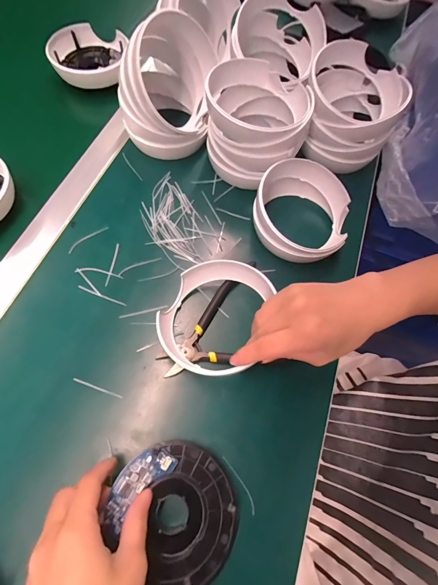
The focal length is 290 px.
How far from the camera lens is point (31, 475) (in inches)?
10.14

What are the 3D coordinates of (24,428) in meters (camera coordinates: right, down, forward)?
(-0.179, 0.125, 0.272)

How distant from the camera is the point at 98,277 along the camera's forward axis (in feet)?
1.083

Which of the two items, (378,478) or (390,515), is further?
(378,478)

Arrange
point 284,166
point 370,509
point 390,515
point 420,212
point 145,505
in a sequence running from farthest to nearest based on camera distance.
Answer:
point 420,212, point 284,166, point 370,509, point 390,515, point 145,505

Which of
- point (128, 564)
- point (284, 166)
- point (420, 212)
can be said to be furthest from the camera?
point (420, 212)

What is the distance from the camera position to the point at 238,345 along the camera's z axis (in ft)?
1.026

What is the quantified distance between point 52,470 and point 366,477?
310 mm

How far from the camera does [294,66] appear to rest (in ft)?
1.438

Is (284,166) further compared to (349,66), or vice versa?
(349,66)

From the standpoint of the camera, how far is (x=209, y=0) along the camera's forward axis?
41.3 centimetres

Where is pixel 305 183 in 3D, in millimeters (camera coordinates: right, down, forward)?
(111, -140, 379)

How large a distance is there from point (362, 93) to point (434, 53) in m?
0.179

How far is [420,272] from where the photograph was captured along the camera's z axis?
0.290 m

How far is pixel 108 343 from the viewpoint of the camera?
11.93 inches

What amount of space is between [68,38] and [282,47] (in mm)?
327

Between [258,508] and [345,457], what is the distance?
0.132 metres

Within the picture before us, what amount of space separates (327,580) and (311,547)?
0.141ft

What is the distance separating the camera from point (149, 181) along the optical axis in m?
0.389

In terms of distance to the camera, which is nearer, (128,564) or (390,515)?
(128,564)

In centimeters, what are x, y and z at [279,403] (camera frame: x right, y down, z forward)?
(6.2, 11.4, 30.4)

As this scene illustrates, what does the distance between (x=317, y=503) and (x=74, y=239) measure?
0.419m

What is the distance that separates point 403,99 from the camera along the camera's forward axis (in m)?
0.367
